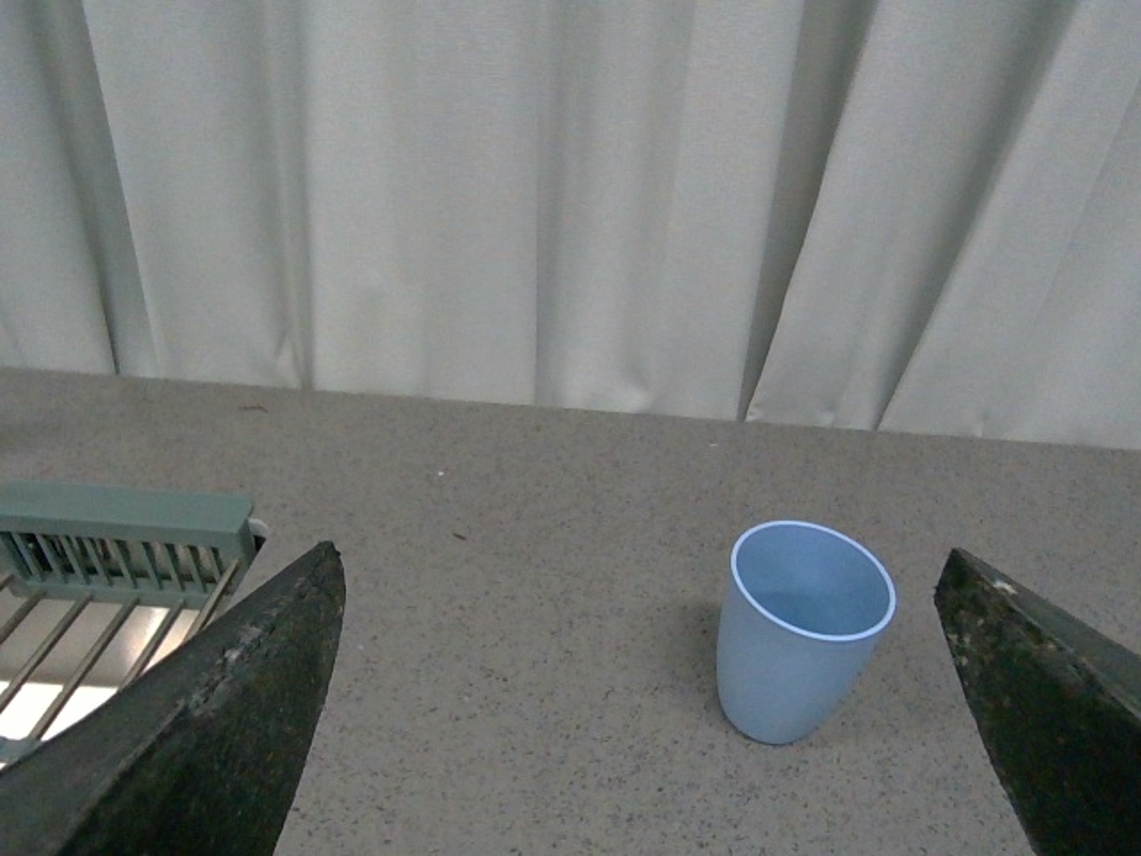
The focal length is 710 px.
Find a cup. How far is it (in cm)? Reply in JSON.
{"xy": [810, 598], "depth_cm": 39.3}
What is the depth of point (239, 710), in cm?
7.3
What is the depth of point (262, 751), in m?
0.078
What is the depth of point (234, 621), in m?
0.079
